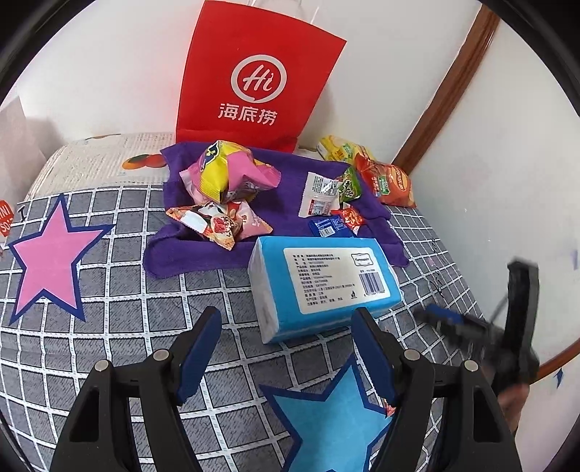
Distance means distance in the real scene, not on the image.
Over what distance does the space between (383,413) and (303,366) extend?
116mm

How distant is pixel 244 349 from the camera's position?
7.48 inches

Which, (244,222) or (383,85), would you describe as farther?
(383,85)

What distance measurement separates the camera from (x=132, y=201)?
23.4 centimetres

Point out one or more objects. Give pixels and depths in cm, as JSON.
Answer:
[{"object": "purple cloth", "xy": [283, 225], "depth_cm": 30.3}]

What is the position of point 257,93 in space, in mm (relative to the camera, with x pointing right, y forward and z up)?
(-43, 277, 244)

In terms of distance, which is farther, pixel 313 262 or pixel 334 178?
pixel 334 178

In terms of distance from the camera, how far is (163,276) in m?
0.201

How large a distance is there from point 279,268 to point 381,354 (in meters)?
0.126

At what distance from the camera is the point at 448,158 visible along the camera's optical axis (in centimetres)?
52.3

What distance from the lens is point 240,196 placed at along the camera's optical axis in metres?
0.234

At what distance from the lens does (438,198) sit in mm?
588

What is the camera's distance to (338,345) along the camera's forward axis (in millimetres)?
222

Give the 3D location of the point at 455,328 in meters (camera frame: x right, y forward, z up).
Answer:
(0.170, 0.165, -0.076)

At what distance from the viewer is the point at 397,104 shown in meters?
0.481

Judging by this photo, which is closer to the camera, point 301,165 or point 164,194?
point 164,194

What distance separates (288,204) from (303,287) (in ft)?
0.584

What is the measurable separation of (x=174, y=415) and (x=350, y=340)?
22.0 cm
